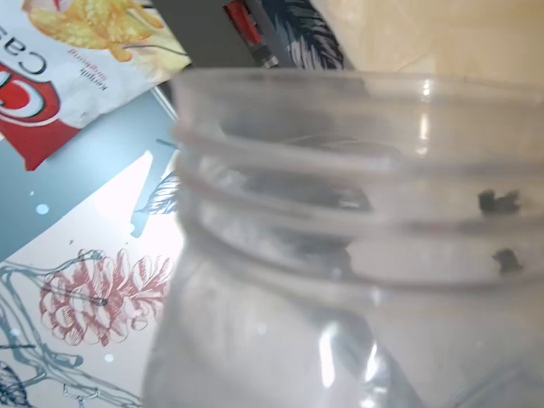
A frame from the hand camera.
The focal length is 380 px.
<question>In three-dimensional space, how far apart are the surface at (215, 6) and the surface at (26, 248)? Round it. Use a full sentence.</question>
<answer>The distance of the surface at (215, 6) from the surface at (26, 248) is about 13 inches.</answer>
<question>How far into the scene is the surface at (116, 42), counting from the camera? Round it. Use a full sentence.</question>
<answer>The surface at (116, 42) is at a depth of 12 inches.</answer>
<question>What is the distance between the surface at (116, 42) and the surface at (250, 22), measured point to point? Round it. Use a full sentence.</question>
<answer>The direct distance between the surface at (116, 42) and the surface at (250, 22) works out to 4 inches.</answer>
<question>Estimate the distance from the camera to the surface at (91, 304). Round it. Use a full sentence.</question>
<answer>In camera coordinates, the surface at (91, 304) has a depth of 19 inches.</answer>
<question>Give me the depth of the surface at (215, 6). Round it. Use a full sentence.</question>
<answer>From where the picture was taken, the surface at (215, 6) is about 10 inches away.</answer>
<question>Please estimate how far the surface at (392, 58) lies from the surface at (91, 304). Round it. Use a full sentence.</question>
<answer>Measured in 3D, the distance from the surface at (392, 58) to the surface at (91, 304) is 17 inches.</answer>
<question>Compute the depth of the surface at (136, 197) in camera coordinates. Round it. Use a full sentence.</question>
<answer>The picture puts the surface at (136, 197) at a depth of 18 inches.</answer>
